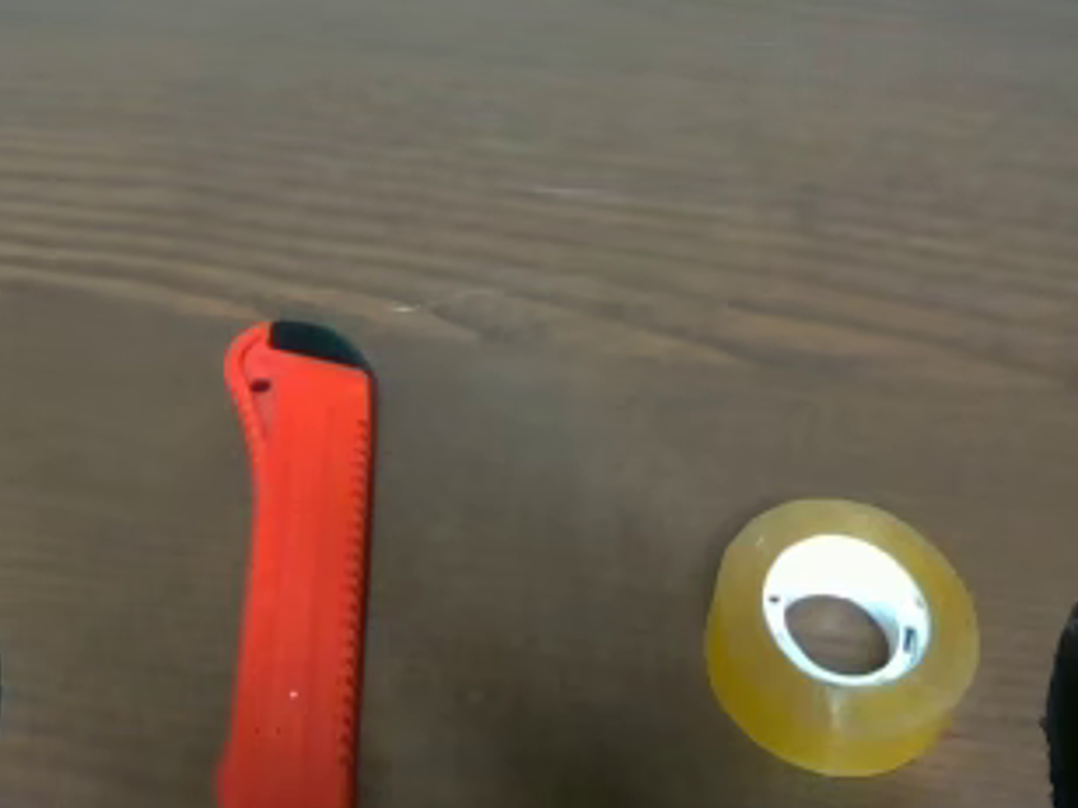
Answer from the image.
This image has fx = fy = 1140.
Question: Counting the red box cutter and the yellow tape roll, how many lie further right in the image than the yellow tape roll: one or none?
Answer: none

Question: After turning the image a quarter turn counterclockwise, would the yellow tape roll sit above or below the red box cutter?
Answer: above

